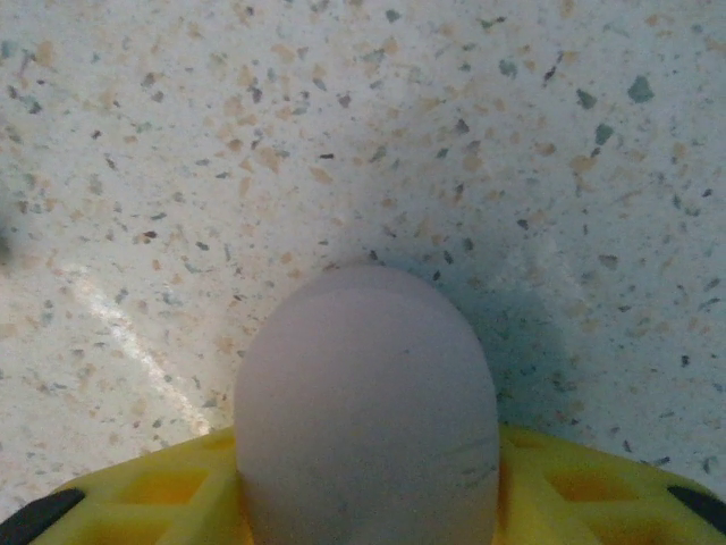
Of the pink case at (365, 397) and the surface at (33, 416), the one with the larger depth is the surface at (33, 416).
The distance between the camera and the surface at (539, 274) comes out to 83 millimetres.
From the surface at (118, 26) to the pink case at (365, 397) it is 77 millimetres.
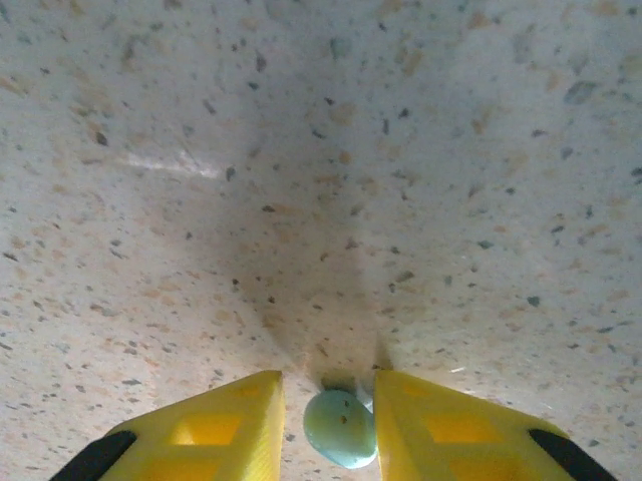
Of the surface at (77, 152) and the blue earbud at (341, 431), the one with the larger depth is the blue earbud at (341, 431).
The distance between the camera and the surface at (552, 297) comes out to 75 millimetres.
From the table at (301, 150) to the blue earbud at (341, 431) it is 65 millimetres.
